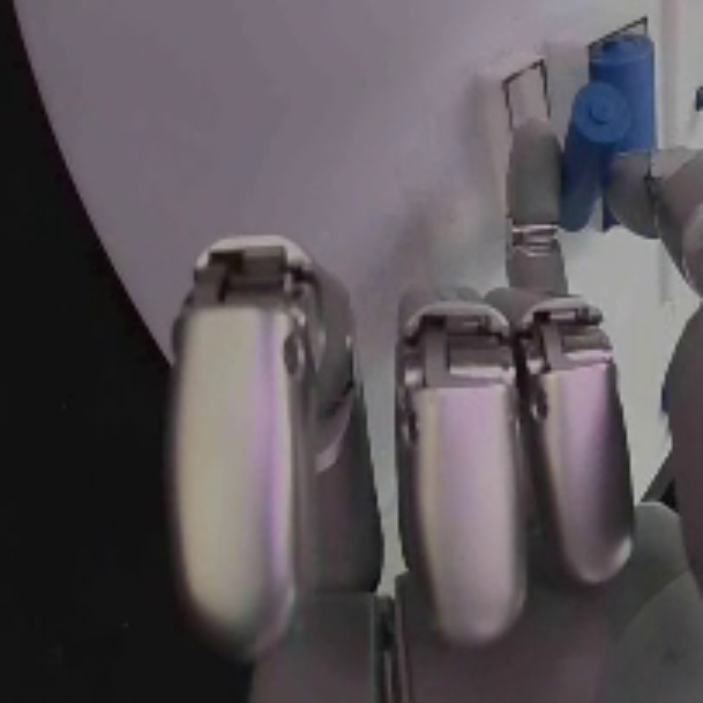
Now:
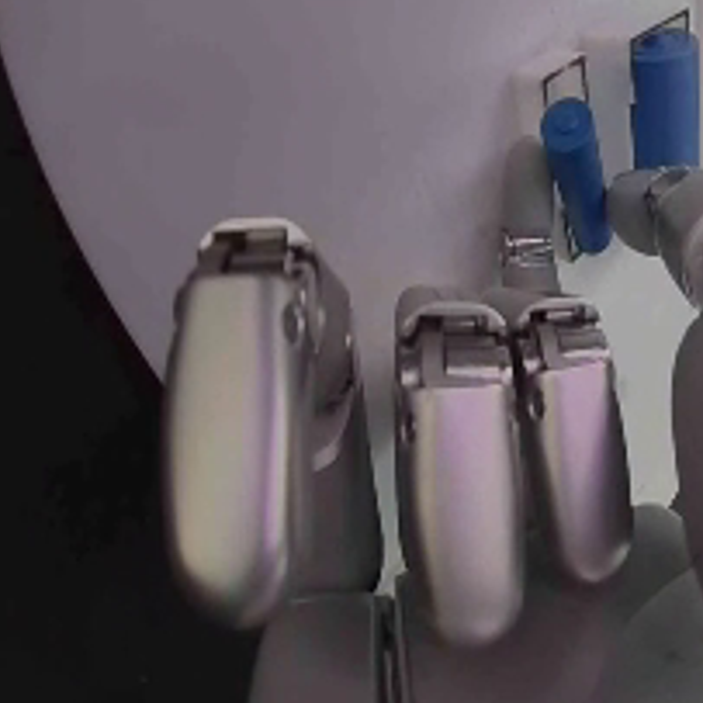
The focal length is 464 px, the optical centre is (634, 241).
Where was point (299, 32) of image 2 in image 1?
[295, 33]
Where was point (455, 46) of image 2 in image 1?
[434, 49]
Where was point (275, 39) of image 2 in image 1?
[273, 38]
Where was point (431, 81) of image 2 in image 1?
[411, 80]
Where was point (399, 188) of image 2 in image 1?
[382, 176]
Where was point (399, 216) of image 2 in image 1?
[381, 201]
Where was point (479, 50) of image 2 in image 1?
[456, 52]
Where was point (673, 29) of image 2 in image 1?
[632, 35]
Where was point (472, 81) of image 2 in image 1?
[449, 80]
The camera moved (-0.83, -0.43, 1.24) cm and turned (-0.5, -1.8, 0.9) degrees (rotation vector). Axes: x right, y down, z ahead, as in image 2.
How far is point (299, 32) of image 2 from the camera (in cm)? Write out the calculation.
Match in image 1: (295, 33)
Lens distortion: too large to triangulate
Estimated depth ~ 8.4 cm
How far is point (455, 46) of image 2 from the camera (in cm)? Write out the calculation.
Match in image 1: (434, 49)
Lens distortion: too large to triangulate
Estimated depth ~ 11.9 cm
